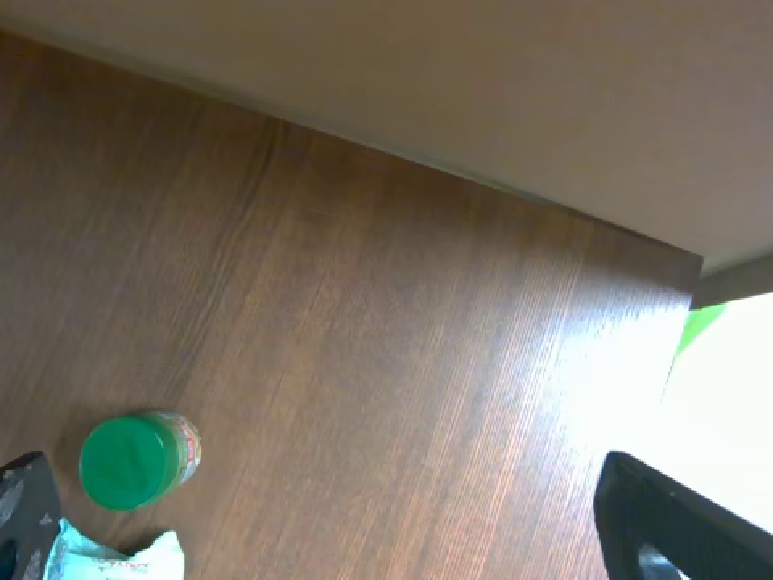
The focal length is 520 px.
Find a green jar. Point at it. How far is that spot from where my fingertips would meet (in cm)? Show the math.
Where the fingertips would meet: at (329, 480), depth: about 9.5 cm
Green jar: at (144, 448), depth: about 37.3 cm
Ahead = object depth - fingertip depth = 37.3 - 9.5 = 27.8 cm
Right of the fingertips: about -13.3 cm
Down from the fingertips: about 8.0 cm
Total distance = sqrt(ahead^2 + right^2 + down^2) = sqrt(27.8^2 + (-13.3)^2 + 8.0^2) = 31.8 cm
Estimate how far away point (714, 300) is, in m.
0.48
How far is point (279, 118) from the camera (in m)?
0.50
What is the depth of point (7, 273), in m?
0.49
